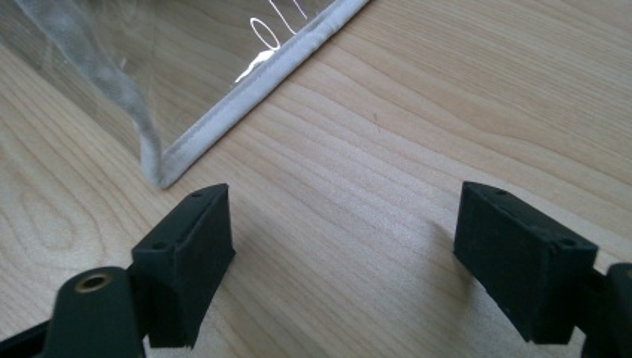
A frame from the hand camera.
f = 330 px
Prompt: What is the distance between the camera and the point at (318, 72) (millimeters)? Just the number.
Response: 147

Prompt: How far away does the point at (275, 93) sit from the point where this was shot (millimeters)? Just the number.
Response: 141

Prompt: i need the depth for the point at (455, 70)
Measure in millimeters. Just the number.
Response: 149

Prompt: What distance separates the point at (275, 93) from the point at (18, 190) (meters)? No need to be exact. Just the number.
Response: 0.10

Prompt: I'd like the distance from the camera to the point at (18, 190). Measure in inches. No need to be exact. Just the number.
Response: 5

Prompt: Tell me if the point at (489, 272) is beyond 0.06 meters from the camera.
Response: Yes.

